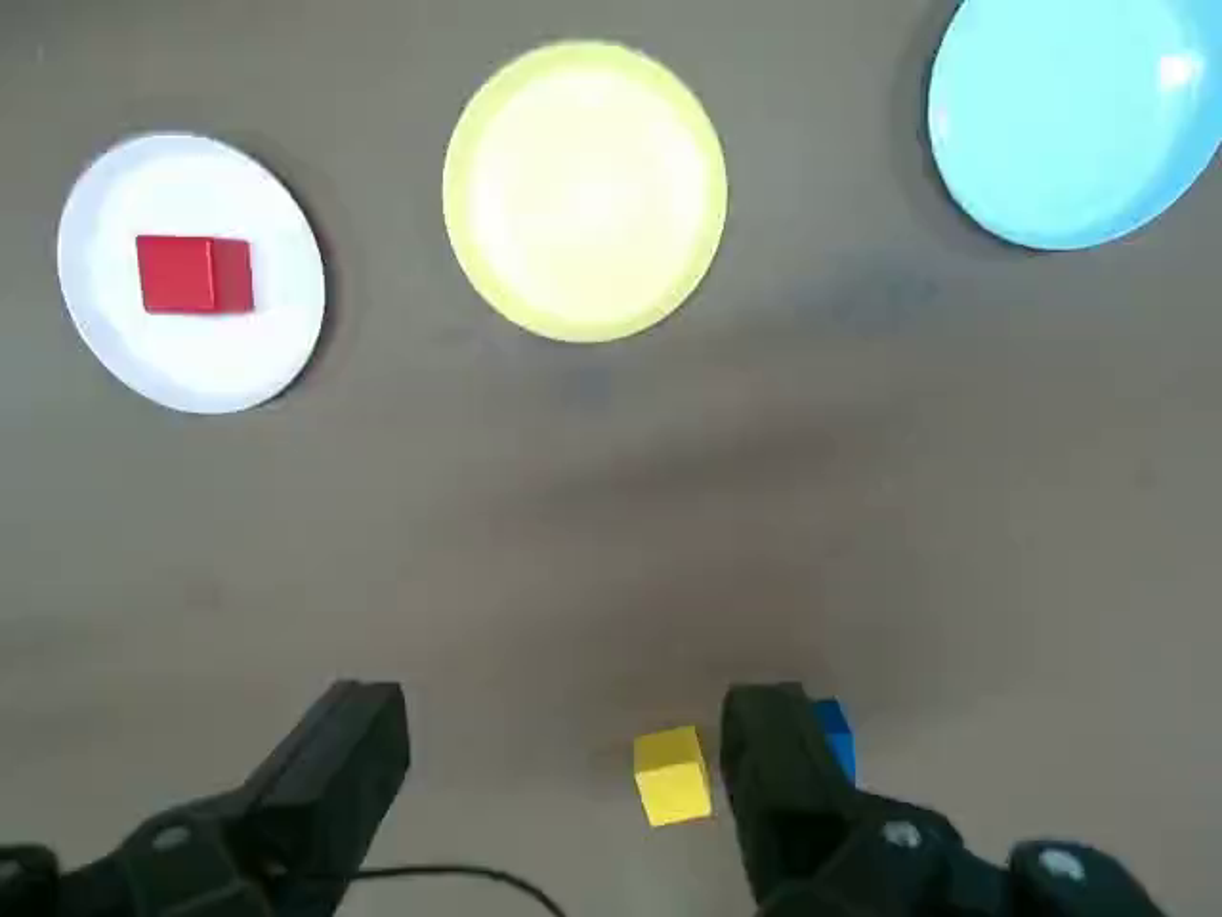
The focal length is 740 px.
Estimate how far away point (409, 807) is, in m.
0.626
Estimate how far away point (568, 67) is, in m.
0.468
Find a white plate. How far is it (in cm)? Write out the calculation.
Pixel: (159, 182)
Edge pixels: (190, 136), (190, 411)
Apparent size = 411 - 136 = 275 px
True size: about 18.5 cm
Depth = focal length * true size / apparent size = 740 * 18.5 / 275 = 49.8 cm
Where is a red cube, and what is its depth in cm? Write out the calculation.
Pixel: (193, 276)
Edge pixels: (194, 237), (194, 314)
Apparent size = 314 - 237 = 77 px
True size: about 4.8 cm
Depth = focal length * true size / apparent size = 740 * 4.8 / 77 = 46.1 cm
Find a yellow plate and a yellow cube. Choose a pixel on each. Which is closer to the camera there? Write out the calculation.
Yellow plate: pixel (583, 182), depth: about 48.8 cm
Yellow cube: pixel (669, 763), depth: about 55.3 cm
Compare the depths: 48.8 < 55.3
Closer: yellow plate
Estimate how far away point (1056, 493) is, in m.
0.537
